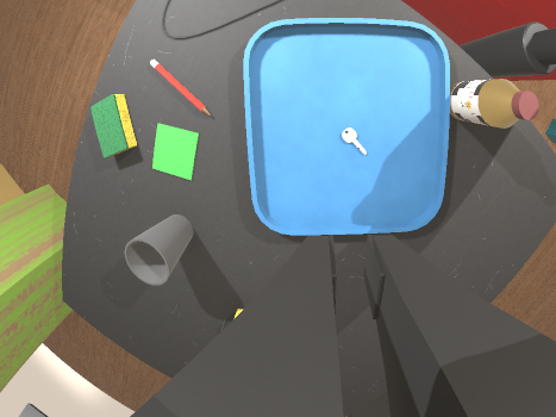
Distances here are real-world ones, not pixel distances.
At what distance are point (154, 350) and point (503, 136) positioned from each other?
0.880m

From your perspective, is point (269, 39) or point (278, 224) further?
point (278, 224)

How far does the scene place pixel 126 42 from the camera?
34.9 cm

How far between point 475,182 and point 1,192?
114.65 inches

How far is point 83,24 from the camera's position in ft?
3.805

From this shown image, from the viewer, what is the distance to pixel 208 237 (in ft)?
1.479

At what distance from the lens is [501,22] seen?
438mm

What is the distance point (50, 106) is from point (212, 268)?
190.8 cm

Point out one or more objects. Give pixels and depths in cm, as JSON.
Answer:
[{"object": "cup", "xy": [166, 242], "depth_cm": 36.1}, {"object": "tray", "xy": [336, 94], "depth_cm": 33.8}, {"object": "pencil", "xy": [179, 87], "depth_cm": 35.7}, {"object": "tile", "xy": [175, 150], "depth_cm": 40.0}, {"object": "key", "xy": [353, 138], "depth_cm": 35.3}, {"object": "sponge", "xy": [113, 125], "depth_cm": 37.1}]

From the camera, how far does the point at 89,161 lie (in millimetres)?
437

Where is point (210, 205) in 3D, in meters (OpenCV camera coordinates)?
(-0.107, -0.004, 0.428)

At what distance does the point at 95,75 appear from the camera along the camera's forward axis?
4.173 ft

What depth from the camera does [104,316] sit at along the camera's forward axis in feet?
1.975

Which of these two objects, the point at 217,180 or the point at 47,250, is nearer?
the point at 217,180

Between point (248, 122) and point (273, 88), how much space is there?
5.7cm

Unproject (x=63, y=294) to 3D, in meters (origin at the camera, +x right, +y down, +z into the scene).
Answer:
(-0.625, 0.260, 0.615)

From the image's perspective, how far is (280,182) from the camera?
39.5 cm
